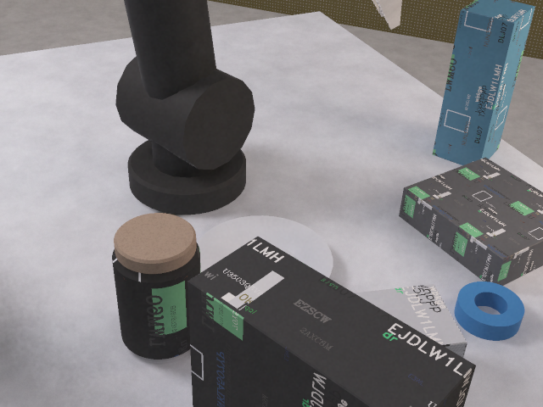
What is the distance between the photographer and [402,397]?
35.4 centimetres

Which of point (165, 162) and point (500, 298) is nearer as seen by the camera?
point (500, 298)

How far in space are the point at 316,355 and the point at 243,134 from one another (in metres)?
0.479

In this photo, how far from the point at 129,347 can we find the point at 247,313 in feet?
0.907

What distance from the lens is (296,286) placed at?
418 mm

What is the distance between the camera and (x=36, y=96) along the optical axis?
1051mm

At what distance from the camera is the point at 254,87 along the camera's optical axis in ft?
3.612

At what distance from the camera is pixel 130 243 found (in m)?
0.590

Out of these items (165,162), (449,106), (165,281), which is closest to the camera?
(165,281)

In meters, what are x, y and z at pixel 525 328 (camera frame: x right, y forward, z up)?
(0.248, 0.692, -0.122)

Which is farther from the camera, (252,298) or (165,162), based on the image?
(165,162)

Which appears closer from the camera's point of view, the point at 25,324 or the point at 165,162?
the point at 25,324

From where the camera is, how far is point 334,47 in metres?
1.243

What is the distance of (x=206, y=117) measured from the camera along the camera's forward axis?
76.3 centimetres

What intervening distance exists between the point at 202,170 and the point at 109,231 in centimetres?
12.7

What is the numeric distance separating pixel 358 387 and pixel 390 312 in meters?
0.242

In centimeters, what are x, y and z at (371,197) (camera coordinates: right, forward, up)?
(12.2, 86.6, 0.7)

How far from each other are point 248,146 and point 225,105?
0.597ft

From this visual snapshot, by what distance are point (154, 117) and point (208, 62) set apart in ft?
0.277

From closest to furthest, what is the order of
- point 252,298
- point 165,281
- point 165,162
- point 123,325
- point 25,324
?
point 252,298, point 165,281, point 123,325, point 25,324, point 165,162

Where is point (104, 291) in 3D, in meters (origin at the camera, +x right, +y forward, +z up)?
(-0.168, 0.713, -0.089)

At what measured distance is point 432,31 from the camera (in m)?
2.926

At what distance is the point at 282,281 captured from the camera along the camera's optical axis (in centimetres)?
42.1
